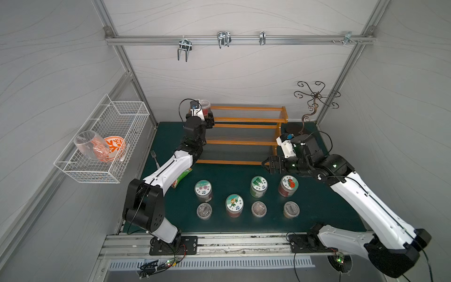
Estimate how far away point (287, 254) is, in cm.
74.2
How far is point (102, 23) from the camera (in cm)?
76.8
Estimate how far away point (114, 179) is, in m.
0.588
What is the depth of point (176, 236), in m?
0.662
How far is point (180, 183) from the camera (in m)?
0.926
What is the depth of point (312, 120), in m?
1.250
